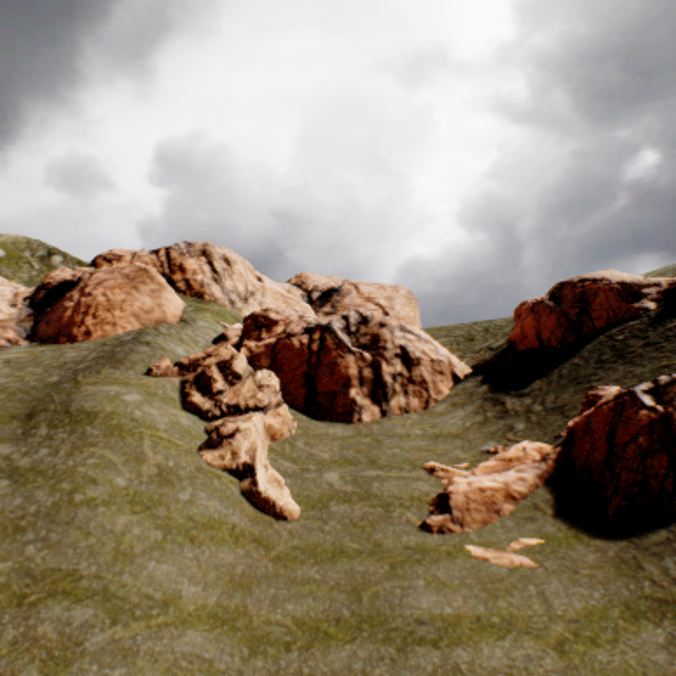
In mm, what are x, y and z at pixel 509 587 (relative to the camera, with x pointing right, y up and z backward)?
(3857, -5700, -13842)

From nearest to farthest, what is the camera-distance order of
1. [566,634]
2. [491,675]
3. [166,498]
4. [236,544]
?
[491,675] → [566,634] → [236,544] → [166,498]

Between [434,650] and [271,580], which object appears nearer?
[434,650]

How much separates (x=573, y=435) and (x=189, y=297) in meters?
42.0

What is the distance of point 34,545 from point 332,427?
1429 cm

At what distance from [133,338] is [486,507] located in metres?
20.4

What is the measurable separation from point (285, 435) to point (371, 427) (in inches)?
176

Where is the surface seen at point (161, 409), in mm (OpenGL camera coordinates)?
(-6896, -2721, -21381)

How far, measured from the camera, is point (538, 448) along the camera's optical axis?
67.7ft

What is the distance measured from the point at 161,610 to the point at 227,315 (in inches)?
1409

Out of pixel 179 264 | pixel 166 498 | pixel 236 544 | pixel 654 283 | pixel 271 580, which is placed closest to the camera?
pixel 271 580

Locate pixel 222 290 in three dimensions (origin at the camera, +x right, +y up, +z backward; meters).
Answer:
(-12.18, 4.98, -56.96)

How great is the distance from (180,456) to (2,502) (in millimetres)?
5399

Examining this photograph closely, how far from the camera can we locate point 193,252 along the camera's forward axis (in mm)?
60634

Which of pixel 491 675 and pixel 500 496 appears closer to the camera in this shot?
pixel 491 675

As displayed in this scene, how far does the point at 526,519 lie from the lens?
54.8 ft

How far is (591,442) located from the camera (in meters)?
18.3

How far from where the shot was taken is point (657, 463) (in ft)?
51.7

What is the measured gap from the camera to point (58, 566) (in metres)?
13.6

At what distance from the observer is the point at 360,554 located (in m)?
15.6

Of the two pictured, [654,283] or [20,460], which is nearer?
[20,460]

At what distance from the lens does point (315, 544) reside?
53.0ft

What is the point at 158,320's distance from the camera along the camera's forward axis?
34.2 m
